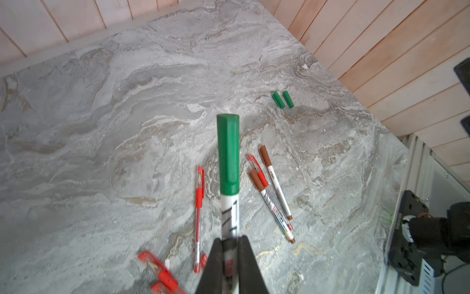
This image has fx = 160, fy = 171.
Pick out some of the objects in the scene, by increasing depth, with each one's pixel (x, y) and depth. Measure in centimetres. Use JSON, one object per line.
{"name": "green marker cap", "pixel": [231, 157], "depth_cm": 7.0}
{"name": "red pen", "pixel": [167, 284], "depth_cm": 22.0}
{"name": "red pen", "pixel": [200, 189], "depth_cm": 27.1}
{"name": "brown marker", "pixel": [283, 223], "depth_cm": 29.4}
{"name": "red pen", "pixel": [255, 165], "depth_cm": 31.7}
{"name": "brown marker", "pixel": [263, 150], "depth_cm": 33.1}
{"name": "green marker cap", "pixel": [277, 98], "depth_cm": 38.8}

